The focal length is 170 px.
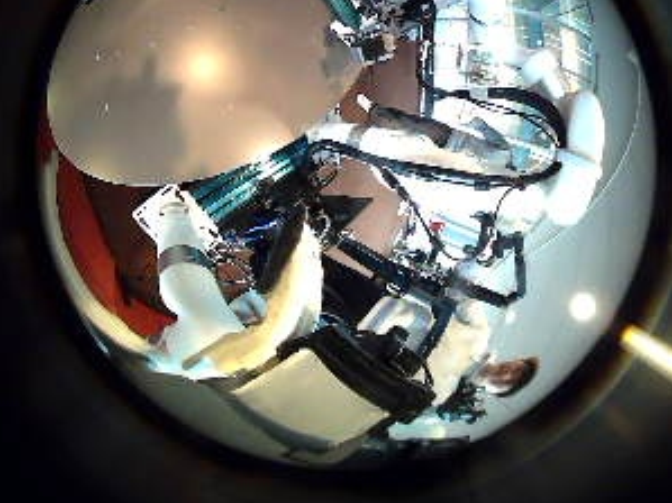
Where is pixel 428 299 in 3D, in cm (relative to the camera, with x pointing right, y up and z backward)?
(33.4, -21.6, -64.9)

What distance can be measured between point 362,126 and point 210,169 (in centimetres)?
33.2

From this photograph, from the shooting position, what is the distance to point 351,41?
13.9cm

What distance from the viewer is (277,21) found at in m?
0.087

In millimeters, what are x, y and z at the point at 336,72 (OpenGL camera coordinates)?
(-7, 374, -226)

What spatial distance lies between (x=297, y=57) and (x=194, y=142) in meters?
0.244

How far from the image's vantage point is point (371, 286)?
0.794 metres

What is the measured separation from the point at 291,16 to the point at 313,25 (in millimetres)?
57

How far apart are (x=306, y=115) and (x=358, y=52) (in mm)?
168

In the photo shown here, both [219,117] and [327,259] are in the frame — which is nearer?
[219,117]

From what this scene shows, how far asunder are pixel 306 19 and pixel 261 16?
9.9cm

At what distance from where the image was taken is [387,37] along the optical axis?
0.116m

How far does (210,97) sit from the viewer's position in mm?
143

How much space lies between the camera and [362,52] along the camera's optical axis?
142 mm

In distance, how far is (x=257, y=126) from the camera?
224 mm

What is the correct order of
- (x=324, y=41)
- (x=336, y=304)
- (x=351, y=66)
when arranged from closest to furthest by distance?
(x=324, y=41) → (x=351, y=66) → (x=336, y=304)

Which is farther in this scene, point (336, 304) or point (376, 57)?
point (336, 304)

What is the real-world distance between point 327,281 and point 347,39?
84.6 cm

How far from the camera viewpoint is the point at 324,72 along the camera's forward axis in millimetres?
213

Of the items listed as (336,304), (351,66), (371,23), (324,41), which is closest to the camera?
(371,23)

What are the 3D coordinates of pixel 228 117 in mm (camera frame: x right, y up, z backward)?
(-181, 182, -183)

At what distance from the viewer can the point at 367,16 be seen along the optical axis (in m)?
0.094

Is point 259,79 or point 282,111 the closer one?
point 259,79
